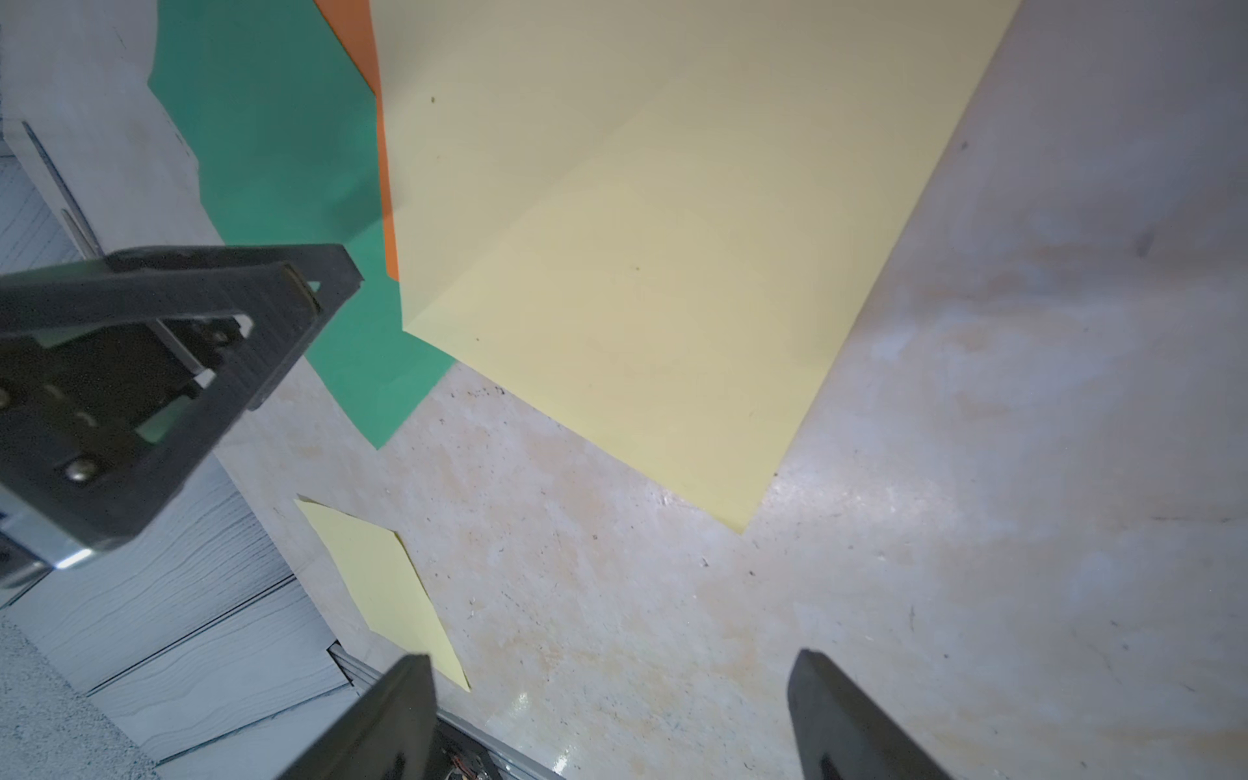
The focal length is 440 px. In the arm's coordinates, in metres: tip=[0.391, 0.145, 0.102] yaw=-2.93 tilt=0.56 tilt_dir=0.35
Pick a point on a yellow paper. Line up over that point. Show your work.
Yellow paper: at (660, 171)
Going straight down, the gripper lands at: (746, 448)
Offset right in the image ≈ -0.039 m
Offset up in the image ≈ 0.083 m
Image right, in the arm's axes = (cos(yaw), sin(yaw)) = (cos(-2.93), sin(-2.93)) = (-0.978, -0.210)
Image up, in the arm's axes = (-sin(yaw), cos(yaw)) = (0.210, -0.978)
Move = offset right · image right + offset up · image up = -0.039 · (-0.978, -0.210) + 0.083 · (0.210, -0.978) = (0.056, -0.073) m
Target = tip + move = (0.391, 0.145) + (0.056, -0.073) = (0.447, 0.072) m
Distance to move = √(0.056² + (-0.073)²) = 0.092 m
Already lined up (within 0.02 m)? 0.092 ≥ 0.02, so no
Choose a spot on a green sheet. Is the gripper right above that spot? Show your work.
Green sheet: at (262, 90)
Going straight down, the gripper lands at: (746, 448)
Offset right in the image ≈ -0.260 m
Offset up in the image ≈ 0.109 m
Image right, in the arm's axes = (cos(yaw), sin(yaw)) = (cos(-2.93), sin(-2.93)) = (-0.978, -0.210)
Image up, in the arm's axes = (-sin(yaw), cos(yaw)) = (0.210, -0.978)
Move = offset right · image right + offset up · image up = -0.260 · (-0.978, -0.210) + 0.109 · (0.210, -0.978) = (0.277, -0.052) m
Target = tip + move = (0.391, 0.145) + (0.277, -0.052) = (0.668, 0.093) m
Distance to move = √(0.277² + (-0.052)²) = 0.282 m
Lined up (within 0.02 m)? 0.282 ≥ 0.02, so no
